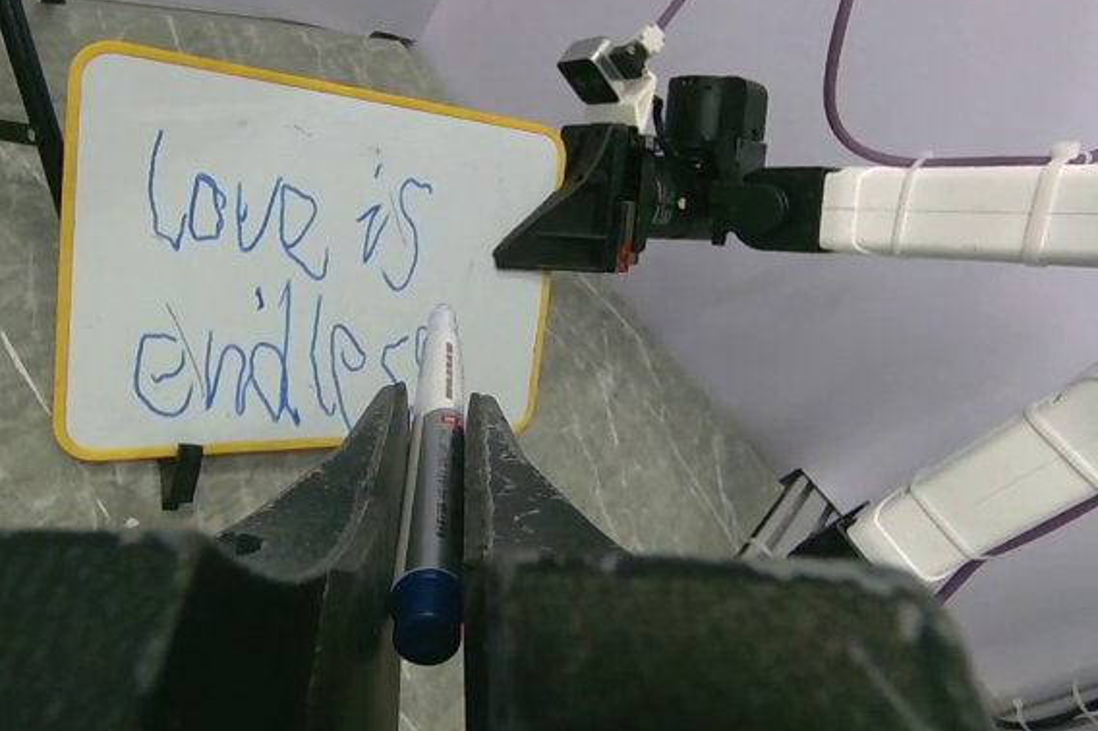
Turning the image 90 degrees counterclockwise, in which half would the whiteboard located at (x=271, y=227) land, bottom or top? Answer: Bottom
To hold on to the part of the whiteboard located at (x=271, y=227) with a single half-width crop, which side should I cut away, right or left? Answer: Right
